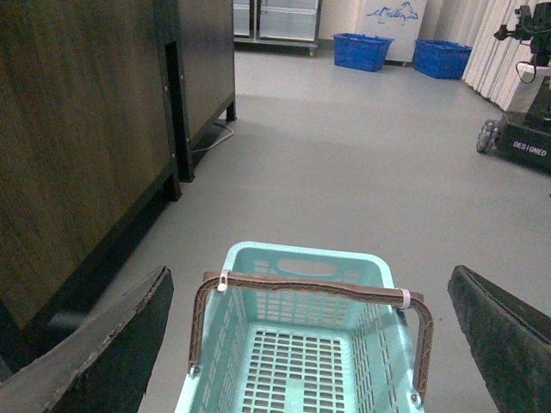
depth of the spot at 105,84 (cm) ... 65.9
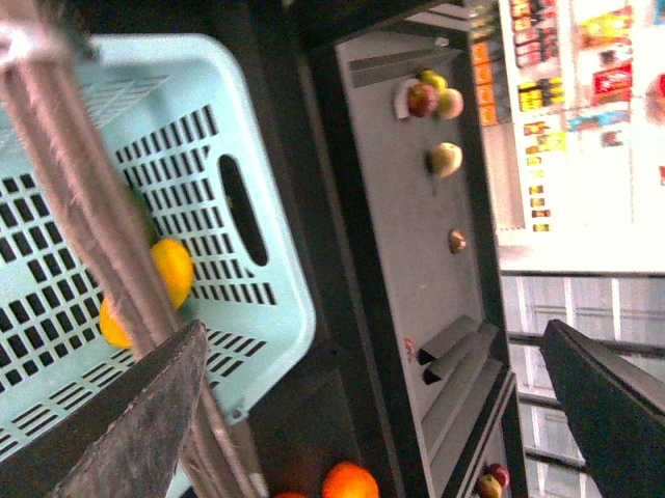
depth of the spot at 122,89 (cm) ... 31.0
